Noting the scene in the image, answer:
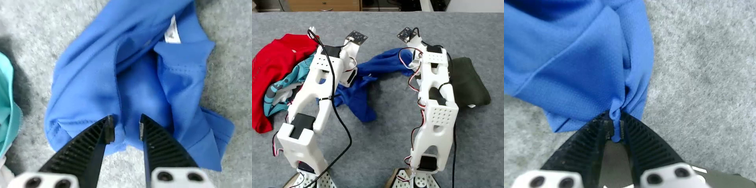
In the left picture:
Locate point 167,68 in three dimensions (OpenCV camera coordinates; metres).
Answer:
(0.034, -0.017, 0.131)

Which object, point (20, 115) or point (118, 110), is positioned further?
point (20, 115)

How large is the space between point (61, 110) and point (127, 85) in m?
0.06

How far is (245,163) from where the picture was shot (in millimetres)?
195

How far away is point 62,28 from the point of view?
164mm

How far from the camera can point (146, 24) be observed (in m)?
0.13

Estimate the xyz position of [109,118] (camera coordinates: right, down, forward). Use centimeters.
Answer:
(-0.9, 2.0, 13.2)

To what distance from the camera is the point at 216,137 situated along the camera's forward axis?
166mm

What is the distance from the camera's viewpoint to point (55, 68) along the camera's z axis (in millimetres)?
158

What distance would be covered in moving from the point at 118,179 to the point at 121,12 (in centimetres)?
18.2

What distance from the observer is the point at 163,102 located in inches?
5.50

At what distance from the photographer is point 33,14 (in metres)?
0.16

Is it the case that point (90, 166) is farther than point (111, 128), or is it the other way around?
point (111, 128)

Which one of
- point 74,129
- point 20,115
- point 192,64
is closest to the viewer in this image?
point 192,64

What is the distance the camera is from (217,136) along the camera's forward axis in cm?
16.6

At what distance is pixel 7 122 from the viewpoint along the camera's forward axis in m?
0.16

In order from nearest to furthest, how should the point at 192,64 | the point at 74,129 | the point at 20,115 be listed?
the point at 192,64, the point at 74,129, the point at 20,115

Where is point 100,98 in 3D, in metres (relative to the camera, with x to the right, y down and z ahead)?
(-0.015, 0.006, 0.132)

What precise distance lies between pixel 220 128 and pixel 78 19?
0.16 m

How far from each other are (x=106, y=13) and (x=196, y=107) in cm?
9.4

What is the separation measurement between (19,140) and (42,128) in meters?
0.03

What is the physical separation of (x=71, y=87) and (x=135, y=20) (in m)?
0.07

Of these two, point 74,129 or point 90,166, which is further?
point 74,129
